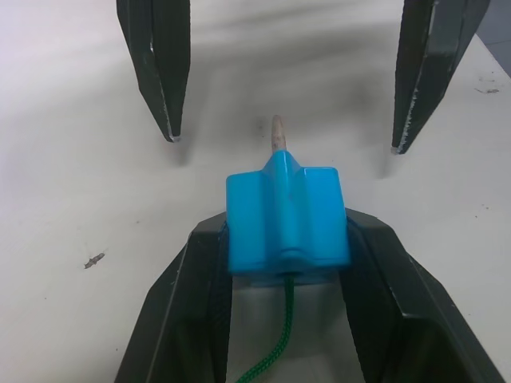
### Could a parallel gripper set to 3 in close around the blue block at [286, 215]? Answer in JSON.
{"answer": true}

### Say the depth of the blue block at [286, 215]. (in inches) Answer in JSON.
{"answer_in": 2.9}

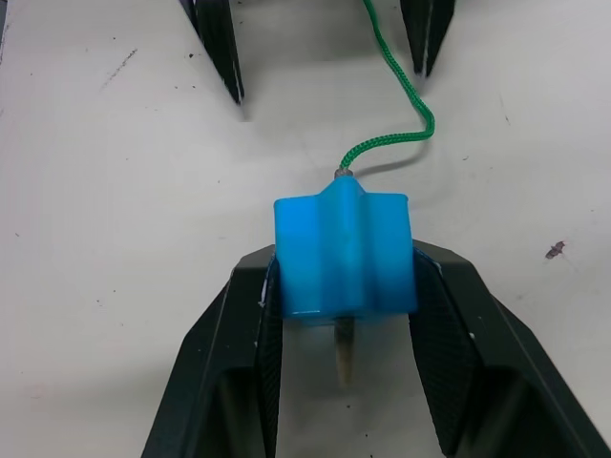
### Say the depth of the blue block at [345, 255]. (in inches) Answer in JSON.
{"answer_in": 3.0}

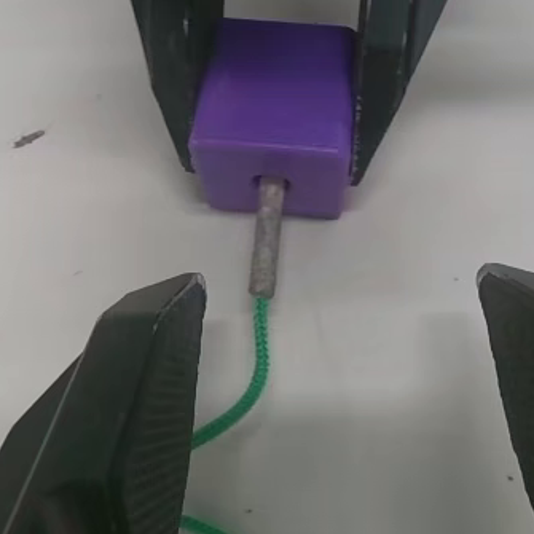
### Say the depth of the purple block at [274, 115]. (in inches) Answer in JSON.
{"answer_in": 4.5}

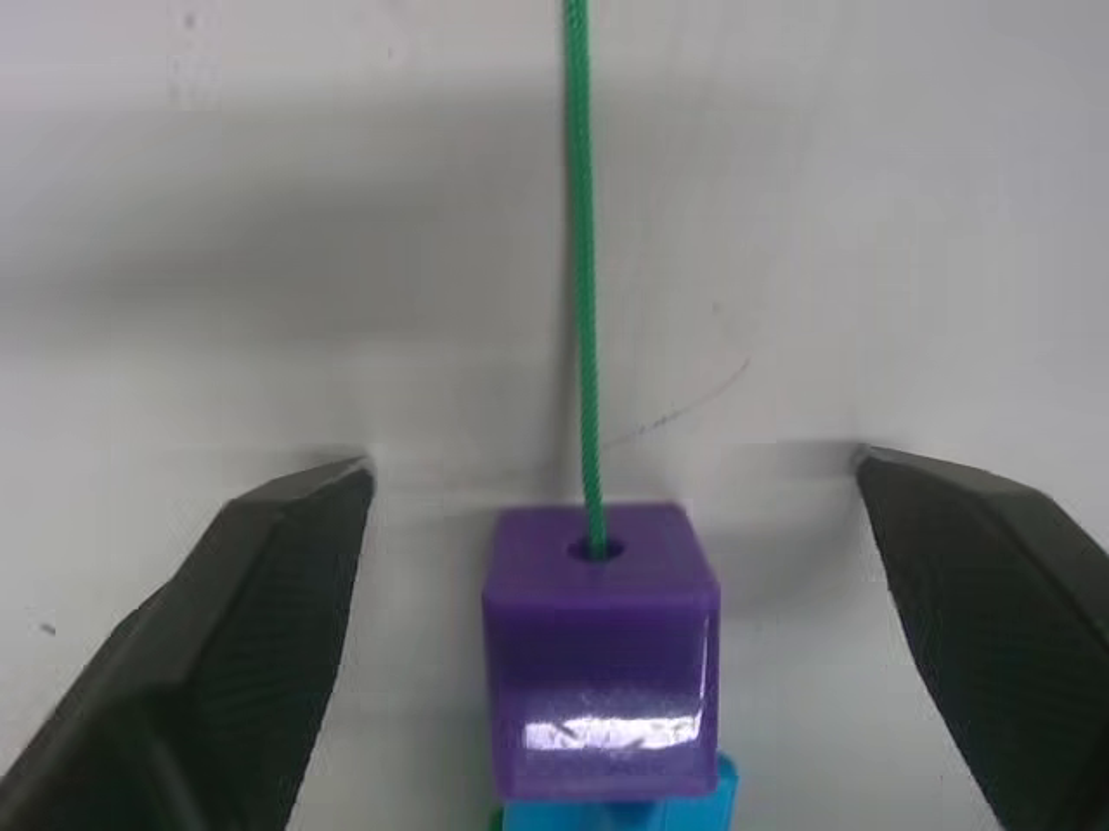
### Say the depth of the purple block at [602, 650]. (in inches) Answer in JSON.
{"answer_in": 3.2}

